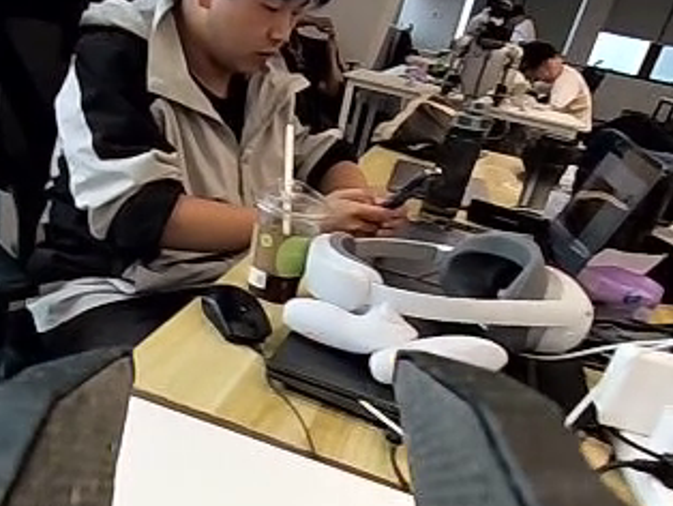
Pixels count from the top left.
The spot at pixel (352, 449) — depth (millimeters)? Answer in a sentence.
The estimated depth of the spot at pixel (352, 449) from the camera is 543 mm.
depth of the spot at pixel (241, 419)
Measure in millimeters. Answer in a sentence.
From where the picture was taken, the spot at pixel (241, 419) is about 546 mm away.
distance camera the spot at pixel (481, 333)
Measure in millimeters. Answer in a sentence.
In this image, the depth of the spot at pixel (481, 333) is roughly 689 mm.
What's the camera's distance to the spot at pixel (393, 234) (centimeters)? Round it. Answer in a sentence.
In this image, the depth of the spot at pixel (393, 234) is roughly 96 cm.
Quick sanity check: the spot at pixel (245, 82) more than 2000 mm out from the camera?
Nope.
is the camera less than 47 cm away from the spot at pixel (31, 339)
Nope.
